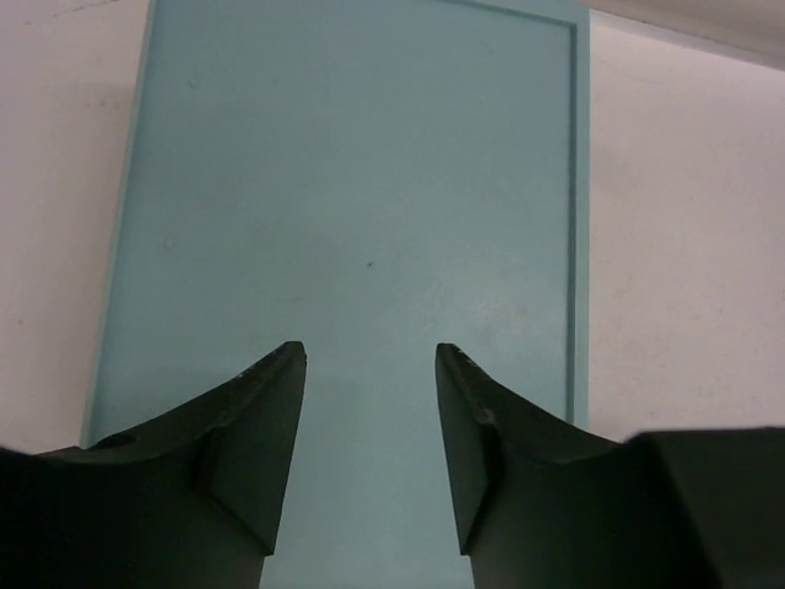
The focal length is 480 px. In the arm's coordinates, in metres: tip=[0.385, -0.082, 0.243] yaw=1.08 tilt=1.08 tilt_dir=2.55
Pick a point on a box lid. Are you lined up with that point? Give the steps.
Box lid: at (357, 184)
Spot straight below the gripper: (353, 366)
Error right in the picture ≈ 0.001 m
Error up in the picture ≈ 0.087 m
Picture right, in the arm's axes = (cos(yaw), sin(yaw)) = (cos(1.08), sin(1.08)) = (0.471, 0.882)
Picture up, in the arm's axes = (-sin(yaw), cos(yaw)) = (-0.882, 0.471)
Move = error right × picture right + error up × picture up = 0.001 × (0.471, 0.882) + 0.087 × (-0.882, 0.471) = (-0.076, 0.042) m
Target = tip + move = (0.385, -0.082) + (-0.076, 0.042) = (0.309, -0.040) m
Length of the move = √((-0.076)² + 0.042²) = 0.087 m
Lined up (within 0.02 m)? 0.087 ≥ 0.02, so no
